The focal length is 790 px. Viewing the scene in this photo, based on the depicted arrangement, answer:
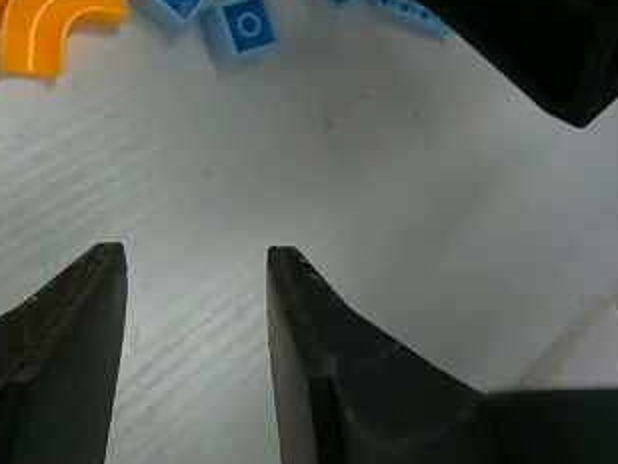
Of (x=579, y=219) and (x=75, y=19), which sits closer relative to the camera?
(x=75, y=19)

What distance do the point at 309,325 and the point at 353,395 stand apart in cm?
2.4

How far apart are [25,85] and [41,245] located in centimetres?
4.0

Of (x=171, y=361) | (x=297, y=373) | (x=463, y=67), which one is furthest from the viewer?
(x=463, y=67)

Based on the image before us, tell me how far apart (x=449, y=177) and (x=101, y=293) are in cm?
15.8

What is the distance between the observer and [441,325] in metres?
0.252

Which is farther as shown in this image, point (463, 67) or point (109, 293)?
point (463, 67)

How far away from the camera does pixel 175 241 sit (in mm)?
206

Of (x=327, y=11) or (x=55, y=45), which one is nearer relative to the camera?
(x=55, y=45)

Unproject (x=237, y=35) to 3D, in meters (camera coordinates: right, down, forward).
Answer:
(-0.020, -0.054, 0.209)

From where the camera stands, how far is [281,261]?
137 millimetres

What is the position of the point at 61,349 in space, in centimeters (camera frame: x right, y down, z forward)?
(-3.0, 1.4, 9.3)

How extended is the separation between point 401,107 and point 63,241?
0.373ft

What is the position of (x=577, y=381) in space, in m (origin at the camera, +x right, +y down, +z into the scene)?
(0.090, 0.050, 0.279)

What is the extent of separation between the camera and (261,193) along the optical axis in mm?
220

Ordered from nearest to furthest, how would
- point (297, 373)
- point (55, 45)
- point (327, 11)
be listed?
point (297, 373)
point (55, 45)
point (327, 11)

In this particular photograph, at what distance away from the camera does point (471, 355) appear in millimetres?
258

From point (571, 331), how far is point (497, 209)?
52 millimetres

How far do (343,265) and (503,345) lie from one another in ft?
0.221

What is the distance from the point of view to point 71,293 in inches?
4.49

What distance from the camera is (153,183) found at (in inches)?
8.02

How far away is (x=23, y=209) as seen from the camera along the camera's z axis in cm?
18.6

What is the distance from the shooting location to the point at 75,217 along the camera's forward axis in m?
0.193
